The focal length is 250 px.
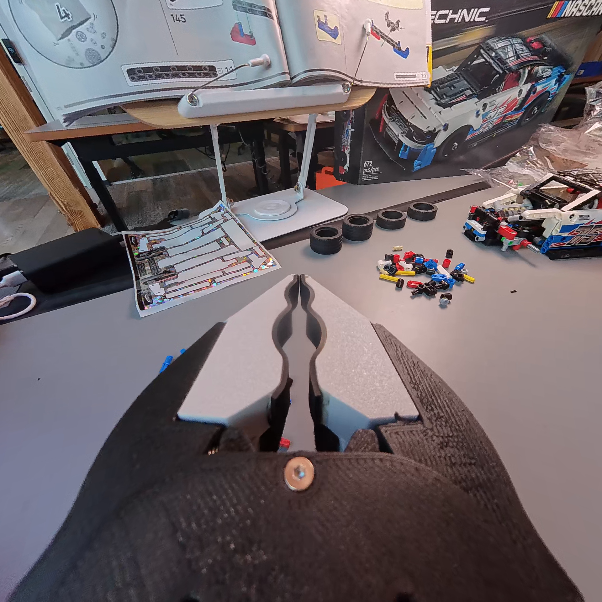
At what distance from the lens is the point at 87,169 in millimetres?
1430

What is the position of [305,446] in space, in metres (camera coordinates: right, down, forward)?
(0.003, 0.094, 0.162)

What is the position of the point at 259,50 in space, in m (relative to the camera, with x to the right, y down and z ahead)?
(-0.046, -0.273, 0.275)

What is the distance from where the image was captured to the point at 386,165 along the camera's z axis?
1.672ft

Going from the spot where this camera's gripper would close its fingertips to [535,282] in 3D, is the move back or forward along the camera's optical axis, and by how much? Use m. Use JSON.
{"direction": "forward", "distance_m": 0.120}

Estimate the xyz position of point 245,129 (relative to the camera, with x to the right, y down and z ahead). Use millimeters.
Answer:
(-312, -963, 1418)

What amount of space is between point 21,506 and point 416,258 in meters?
0.373

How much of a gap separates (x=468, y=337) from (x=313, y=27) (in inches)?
14.34

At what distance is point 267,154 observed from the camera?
11.534 feet

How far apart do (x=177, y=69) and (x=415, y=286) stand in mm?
334

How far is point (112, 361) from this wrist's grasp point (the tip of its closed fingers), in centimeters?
18.8

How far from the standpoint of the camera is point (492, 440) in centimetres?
16.0

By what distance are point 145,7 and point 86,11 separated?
0.051 m

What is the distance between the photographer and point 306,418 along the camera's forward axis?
175 millimetres

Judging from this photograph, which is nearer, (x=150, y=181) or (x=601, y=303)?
(x=601, y=303)

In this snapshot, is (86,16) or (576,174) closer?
(86,16)

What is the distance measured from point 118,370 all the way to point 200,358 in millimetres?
183

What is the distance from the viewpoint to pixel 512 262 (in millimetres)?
301

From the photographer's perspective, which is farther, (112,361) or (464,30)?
(464,30)

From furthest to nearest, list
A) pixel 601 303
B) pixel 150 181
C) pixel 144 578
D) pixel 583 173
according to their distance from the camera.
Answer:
pixel 150 181 → pixel 583 173 → pixel 601 303 → pixel 144 578

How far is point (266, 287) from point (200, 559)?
255 mm

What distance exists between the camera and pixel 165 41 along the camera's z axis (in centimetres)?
25.0

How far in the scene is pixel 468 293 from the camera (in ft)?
0.865

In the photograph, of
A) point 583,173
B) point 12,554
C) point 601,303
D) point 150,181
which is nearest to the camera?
point 12,554

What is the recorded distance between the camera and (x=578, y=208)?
0.967 feet

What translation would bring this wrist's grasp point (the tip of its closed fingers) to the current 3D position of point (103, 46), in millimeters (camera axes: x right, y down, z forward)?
(-185, -224, 84)

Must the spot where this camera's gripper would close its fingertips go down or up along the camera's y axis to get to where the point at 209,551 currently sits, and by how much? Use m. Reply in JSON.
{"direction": "down", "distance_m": 0.055}
